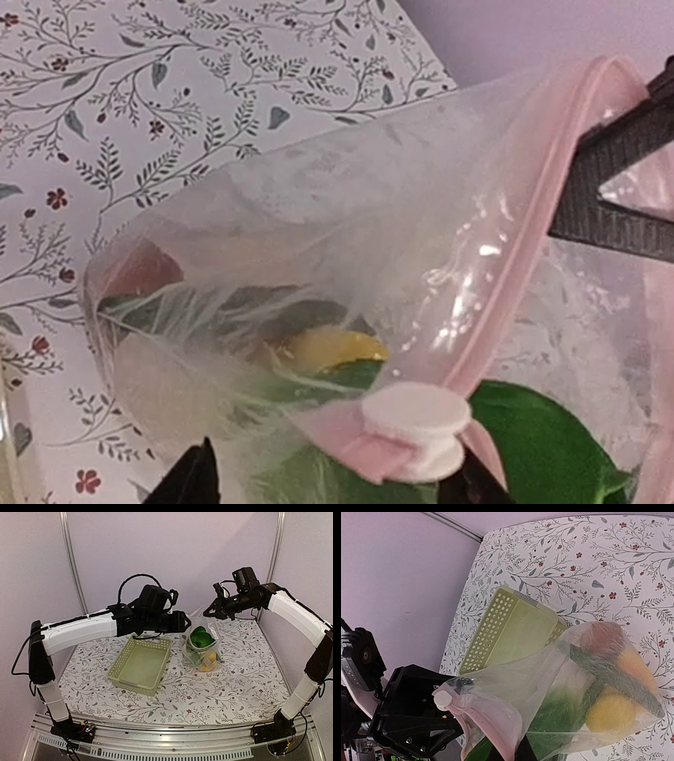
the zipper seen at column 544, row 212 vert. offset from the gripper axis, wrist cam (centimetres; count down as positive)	-4.5
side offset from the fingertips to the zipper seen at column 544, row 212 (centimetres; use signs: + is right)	4.0
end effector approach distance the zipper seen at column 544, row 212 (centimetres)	2.1
